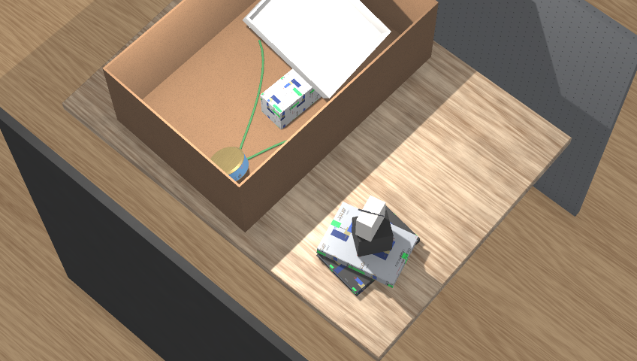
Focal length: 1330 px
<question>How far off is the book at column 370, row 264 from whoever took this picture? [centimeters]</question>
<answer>Looks like 276 cm.</answer>
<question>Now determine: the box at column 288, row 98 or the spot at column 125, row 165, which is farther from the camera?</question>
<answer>The spot at column 125, row 165 is the more distant one.</answer>
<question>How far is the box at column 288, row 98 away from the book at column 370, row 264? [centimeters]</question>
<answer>That's roughly 41 cm.</answer>
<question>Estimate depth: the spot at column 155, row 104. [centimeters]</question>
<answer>The camera is 297 cm from the spot at column 155, row 104.</answer>
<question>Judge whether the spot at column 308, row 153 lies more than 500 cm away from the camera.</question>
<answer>no</answer>
